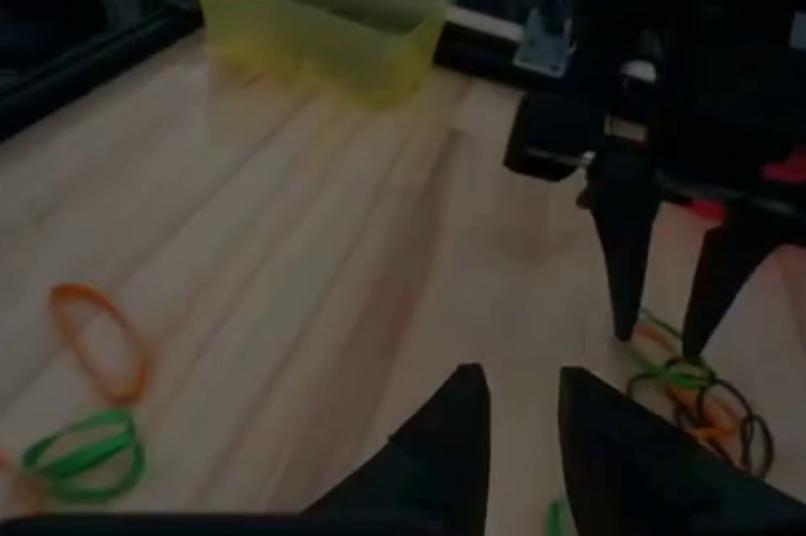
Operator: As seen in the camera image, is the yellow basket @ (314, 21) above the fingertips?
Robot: Yes.
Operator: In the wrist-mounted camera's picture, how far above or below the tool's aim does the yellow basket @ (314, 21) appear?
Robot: Up by 0.099 meters.
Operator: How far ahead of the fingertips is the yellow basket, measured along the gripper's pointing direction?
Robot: 0.401 meters.
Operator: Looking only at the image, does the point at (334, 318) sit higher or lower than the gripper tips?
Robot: Higher.
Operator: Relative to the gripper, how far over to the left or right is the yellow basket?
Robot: Left by 0.135 meters.
